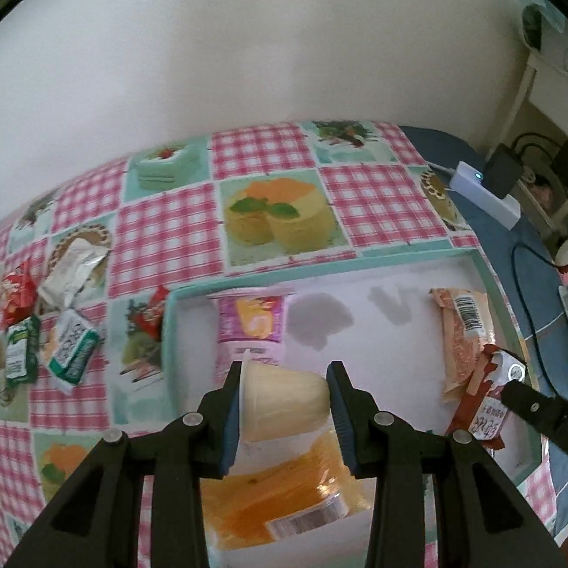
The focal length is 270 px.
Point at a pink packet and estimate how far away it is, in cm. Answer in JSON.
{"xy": [250, 314], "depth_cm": 17.6}
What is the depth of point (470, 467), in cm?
4.9
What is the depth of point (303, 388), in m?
0.111
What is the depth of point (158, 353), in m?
0.202
